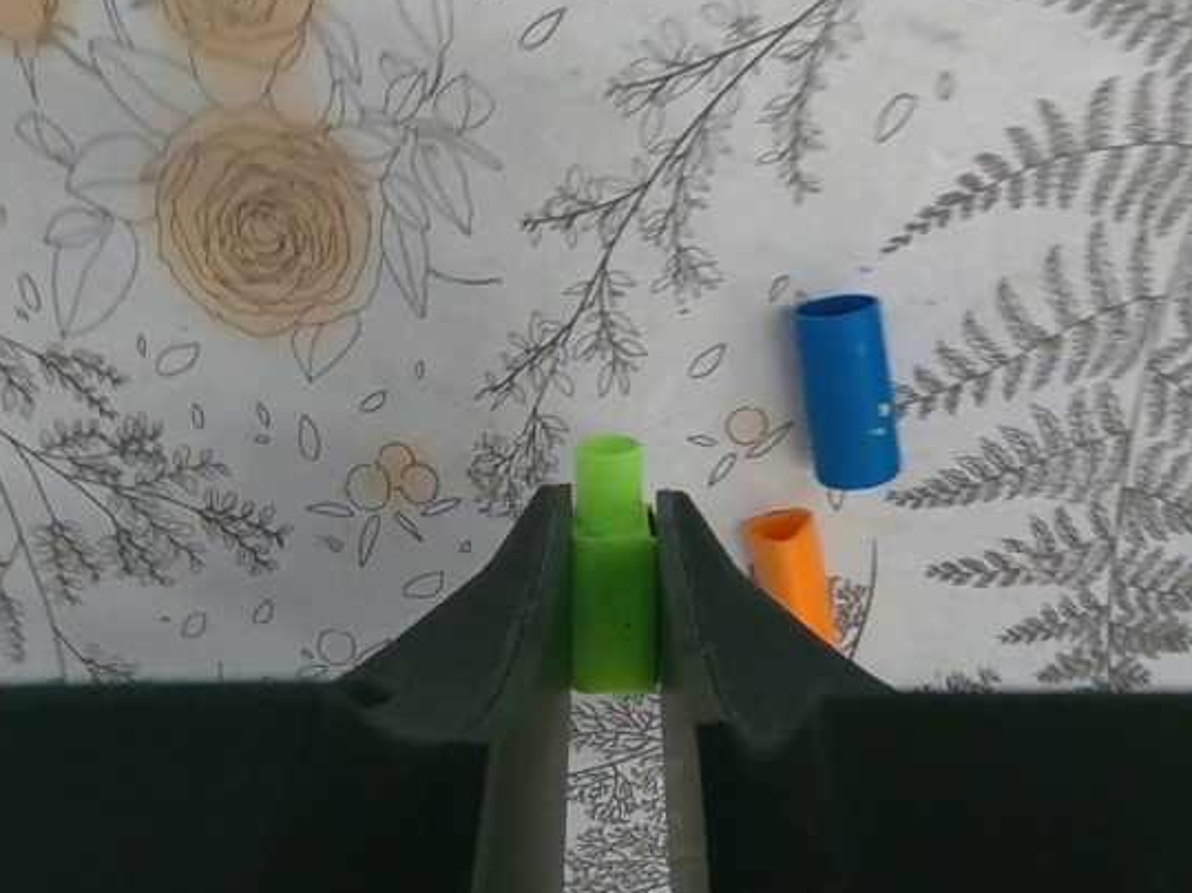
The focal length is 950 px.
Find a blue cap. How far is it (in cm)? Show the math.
Pixel: (834, 321)
Edge pixels: (803, 397), (890, 386)
Apparent size = √((890 - 803)² + (397 - 386)²) = 88 px
Physical size ≈ 1.4 cm
Distance = focal length · physical size / apparent size = 950 · 1.4 / 88 = 15.1 cm
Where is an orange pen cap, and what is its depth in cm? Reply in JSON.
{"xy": [783, 531], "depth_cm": 17.5}
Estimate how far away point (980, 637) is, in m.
0.184
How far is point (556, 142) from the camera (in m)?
0.159
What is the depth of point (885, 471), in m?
0.160
